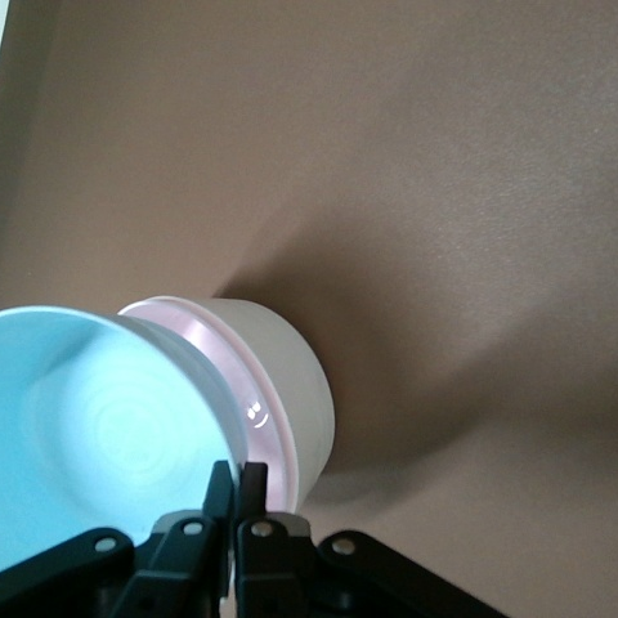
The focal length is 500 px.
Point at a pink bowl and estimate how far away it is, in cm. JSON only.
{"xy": [237, 375], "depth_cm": 17.6}
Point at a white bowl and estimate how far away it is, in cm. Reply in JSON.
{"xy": [298, 377], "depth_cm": 19.4}
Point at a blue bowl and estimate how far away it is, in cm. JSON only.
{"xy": [53, 438], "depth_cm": 19.7}
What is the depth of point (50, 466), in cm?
19.8
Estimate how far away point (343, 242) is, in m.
0.200
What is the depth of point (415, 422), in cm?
19.8
